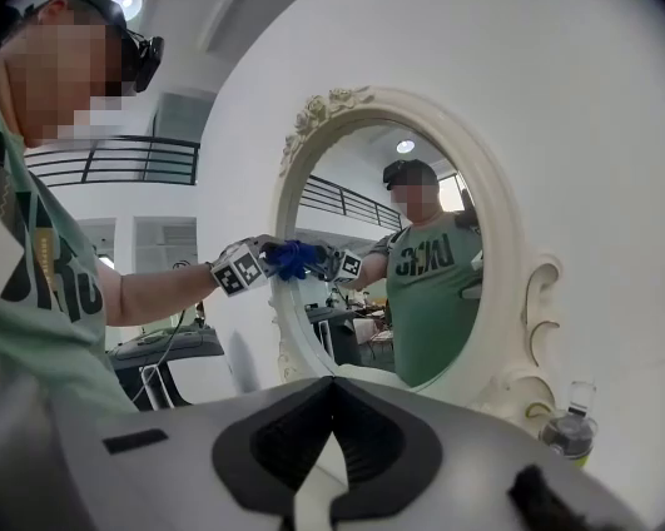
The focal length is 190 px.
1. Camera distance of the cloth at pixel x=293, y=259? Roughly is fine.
approximately 17 in
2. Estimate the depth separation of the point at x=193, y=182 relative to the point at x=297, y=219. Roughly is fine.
approximately 70 in
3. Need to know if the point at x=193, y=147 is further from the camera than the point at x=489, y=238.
yes
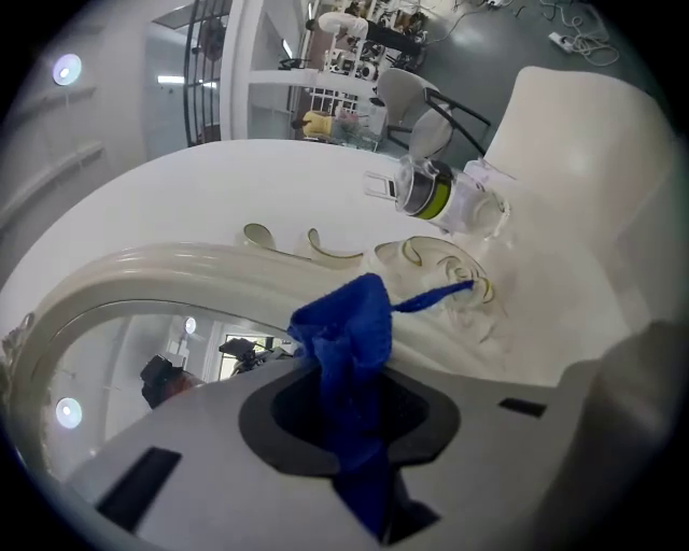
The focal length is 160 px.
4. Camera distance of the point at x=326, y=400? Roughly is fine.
approximately 3 in
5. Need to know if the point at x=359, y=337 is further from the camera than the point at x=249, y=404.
yes
